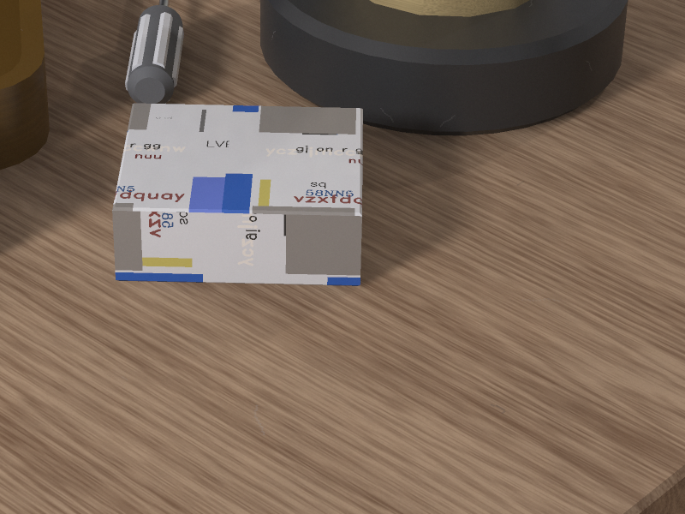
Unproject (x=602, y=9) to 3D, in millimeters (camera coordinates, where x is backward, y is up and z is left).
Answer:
(-773, 90, -95)

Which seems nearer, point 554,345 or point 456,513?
point 456,513

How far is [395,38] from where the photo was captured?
75.1cm

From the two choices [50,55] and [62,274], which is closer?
[62,274]

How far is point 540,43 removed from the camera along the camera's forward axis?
0.752 m

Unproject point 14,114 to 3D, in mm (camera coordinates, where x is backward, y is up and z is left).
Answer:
(-732, 49, 113)

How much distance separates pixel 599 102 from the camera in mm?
787

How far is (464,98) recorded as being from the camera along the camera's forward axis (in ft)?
2.467

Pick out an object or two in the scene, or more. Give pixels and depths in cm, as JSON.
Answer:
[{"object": "box", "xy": [240, 195], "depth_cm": 67.6}]

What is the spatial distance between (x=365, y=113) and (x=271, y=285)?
10.5 centimetres

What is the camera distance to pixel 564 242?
70.8 cm

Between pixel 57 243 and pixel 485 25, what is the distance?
176 mm

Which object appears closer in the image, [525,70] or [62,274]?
[62,274]

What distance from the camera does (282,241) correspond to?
0.674 metres

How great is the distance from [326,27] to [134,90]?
74mm

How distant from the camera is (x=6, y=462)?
1.992ft

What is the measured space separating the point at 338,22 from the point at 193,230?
0.125 m

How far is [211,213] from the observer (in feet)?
2.193
